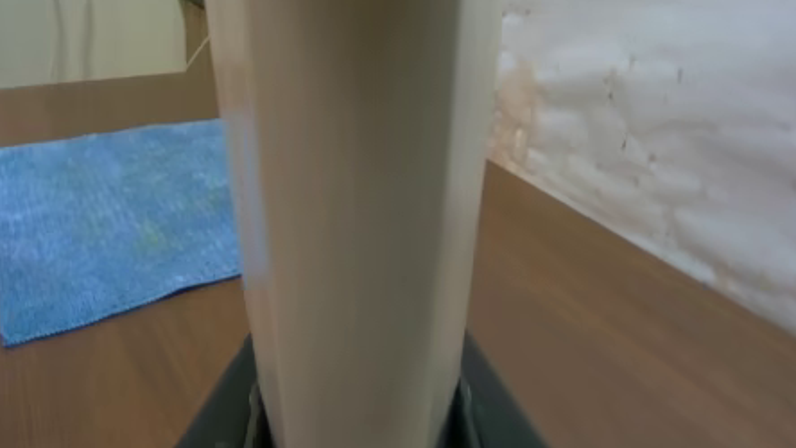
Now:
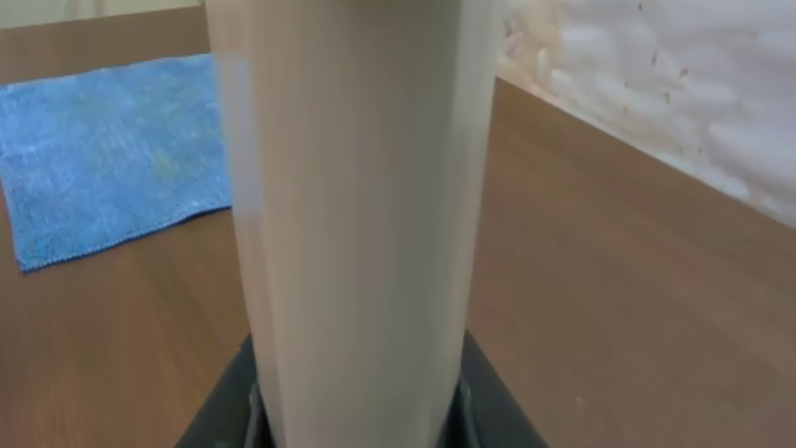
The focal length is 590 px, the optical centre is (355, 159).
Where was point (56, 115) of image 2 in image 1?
[44, 182]
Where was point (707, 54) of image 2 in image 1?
[672, 144]
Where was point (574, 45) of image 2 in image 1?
[549, 127]
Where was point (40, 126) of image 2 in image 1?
[27, 193]
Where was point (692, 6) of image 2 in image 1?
[658, 98]
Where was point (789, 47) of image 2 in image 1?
[747, 142]
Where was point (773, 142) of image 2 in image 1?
[735, 230]
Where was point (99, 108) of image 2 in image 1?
[87, 176]
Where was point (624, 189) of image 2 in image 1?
[597, 270]
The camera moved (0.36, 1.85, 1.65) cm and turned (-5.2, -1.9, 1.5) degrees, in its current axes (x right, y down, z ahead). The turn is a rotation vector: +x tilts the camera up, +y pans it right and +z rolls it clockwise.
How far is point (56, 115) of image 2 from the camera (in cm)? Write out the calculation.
In image 1: (44, 182)
Lens distortion: small
Without the rotation = (44, 182) rotated by (5.2, 1.9, -1.5) degrees = (69, 136)
Shift in y = 136 - 115 = 21 px
Pixels from centre = 136 - 159 = -23 px
Depth = (focal length * move down - pixels from centre * move ahead) / shift = (590 * 1.85 - (-23) * 1.65) / 21 = (1091.5 - (-37.95)) / 21 = 1129.45 / 21 = 53.8 cm
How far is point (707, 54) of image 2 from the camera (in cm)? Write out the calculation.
In image 1: (672, 144)
Lens distortion: small
Without the rotation = (672, 144) rotated by (5.2, 1.9, -1.5) degrees = (699, 81)
Shift in y = 81 - 54 = 27 px
Pixels from centre = 81 - 159 = -78 px
Depth = (focal length * move down - pixels from centre * move ahead) / shift = (590 * 1.85 - (-78) * 1.65) / 27 = (1091.5 - (-128.7)) / 27 = 1220.2 / 27 = 45.2 cm
